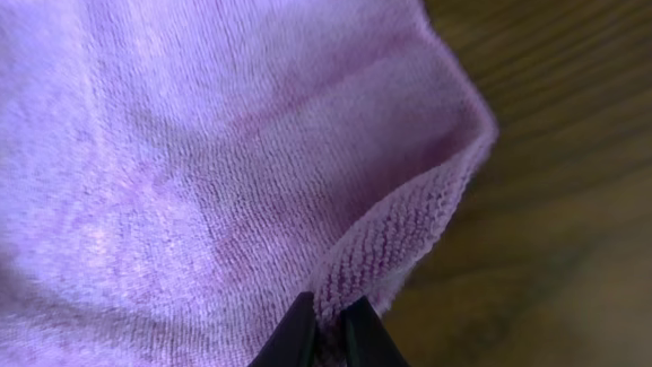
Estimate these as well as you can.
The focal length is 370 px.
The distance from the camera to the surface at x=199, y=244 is one hundred forty millimetres.
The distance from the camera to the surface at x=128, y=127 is one hundred fifty-seven millimetres.
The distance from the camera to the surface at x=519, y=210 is one hundred ten millimetres.
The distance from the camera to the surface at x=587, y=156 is one hundred seven millimetres.
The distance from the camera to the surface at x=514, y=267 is one hundred eight millimetres.
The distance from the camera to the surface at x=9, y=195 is one hundred seventy-three millimetres.
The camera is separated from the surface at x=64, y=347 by one hundred forty-six millimetres.
